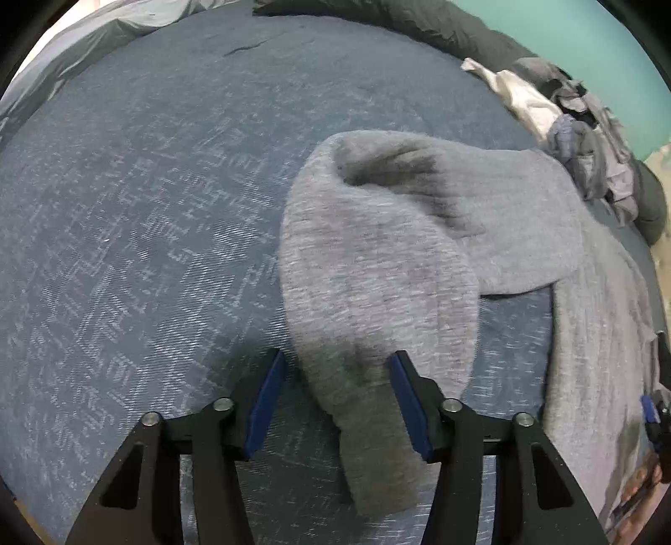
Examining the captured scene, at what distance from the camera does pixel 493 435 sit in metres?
0.061

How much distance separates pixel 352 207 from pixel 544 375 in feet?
0.691

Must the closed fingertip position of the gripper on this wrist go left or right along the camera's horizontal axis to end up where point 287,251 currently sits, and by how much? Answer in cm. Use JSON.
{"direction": "left", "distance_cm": 2.4}

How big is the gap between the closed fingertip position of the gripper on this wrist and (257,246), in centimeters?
7.6

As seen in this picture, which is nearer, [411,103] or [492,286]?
[492,286]

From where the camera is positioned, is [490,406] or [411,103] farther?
[411,103]

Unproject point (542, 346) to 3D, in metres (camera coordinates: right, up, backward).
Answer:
(0.180, -0.055, -0.167)

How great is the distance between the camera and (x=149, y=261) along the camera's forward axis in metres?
0.130

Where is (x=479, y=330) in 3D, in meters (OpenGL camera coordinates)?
(0.100, -0.032, -0.158)

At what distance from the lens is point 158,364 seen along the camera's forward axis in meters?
0.111

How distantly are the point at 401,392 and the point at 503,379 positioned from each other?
0.113 metres

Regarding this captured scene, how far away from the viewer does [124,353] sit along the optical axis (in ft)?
0.352

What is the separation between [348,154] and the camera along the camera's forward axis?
0.133 m

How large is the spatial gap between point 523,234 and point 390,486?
21.5cm

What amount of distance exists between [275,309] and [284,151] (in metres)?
0.125

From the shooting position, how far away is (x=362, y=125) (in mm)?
212

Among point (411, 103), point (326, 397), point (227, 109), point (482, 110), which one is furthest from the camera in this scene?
point (482, 110)

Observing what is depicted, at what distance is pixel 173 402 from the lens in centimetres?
10.6

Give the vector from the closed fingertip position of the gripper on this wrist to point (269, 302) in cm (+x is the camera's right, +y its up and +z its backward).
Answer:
(-3.6, 2.5, -0.7)

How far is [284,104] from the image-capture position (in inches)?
8.15

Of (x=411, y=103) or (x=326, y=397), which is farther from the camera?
(x=411, y=103)

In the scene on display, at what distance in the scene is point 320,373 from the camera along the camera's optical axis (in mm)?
121

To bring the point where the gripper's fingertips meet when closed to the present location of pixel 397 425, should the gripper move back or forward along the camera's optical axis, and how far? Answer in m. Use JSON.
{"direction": "back", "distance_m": 0.022}

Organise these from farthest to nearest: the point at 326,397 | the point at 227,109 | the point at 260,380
the point at 227,109 > the point at 326,397 > the point at 260,380

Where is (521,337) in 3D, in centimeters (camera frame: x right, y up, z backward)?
(14.8, -4.3, -16.4)

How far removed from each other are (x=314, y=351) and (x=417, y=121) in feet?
0.873

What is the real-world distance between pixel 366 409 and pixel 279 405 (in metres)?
0.045
